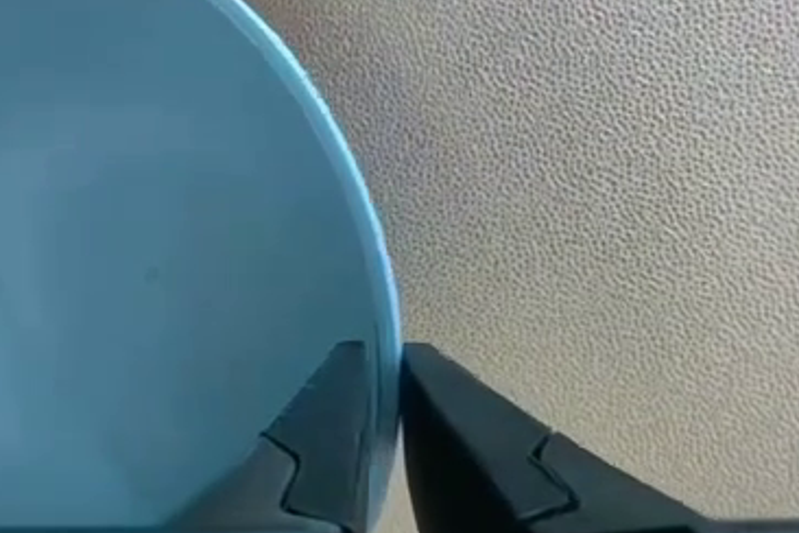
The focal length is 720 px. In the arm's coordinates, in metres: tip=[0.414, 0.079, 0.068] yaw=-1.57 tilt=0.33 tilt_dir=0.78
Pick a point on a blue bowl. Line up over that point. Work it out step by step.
Blue bowl: pixel (16, 254)
Spot straight below the gripper: (441, 298)
Offset right in the picture ~ -0.084 m
Offset up in the picture ~ 0.015 m
Picture right, in the arm's axes = (cos(yaw), sin(yaw)) = (cos(-1.57), sin(-1.57)) = (0.001, -1.000)
Picture up, in the arm's axes = (-sin(yaw), cos(yaw)) = (1.000, 0.001)
Move = offset right * picture right + offset up * picture up = -0.084 * (0.001, -1.000) + 0.015 * (1.000, 0.001) = (0.015, 0.084) m
Target = tip + move = (0.414, 0.079) + (0.015, 0.084) = (0.429, 0.163) m
Length of the move = sqrt(0.015**2 + 0.084**2) = 0.085 m
Lined up to begin with (within 0.02 m)? 0.085 >= 0.02, so no
